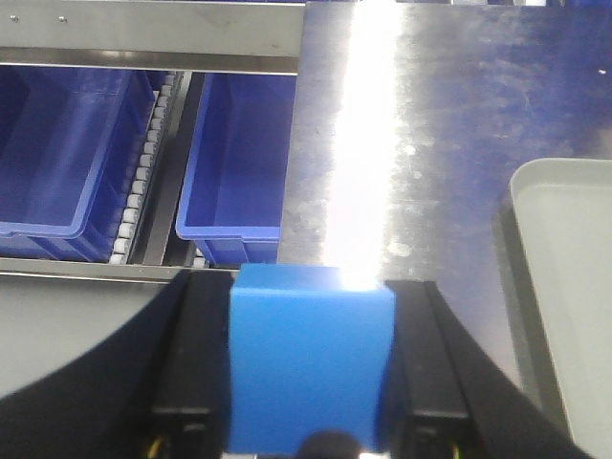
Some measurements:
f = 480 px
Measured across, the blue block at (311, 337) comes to 3.1 centimeters.
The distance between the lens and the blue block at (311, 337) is 9.3 centimeters.
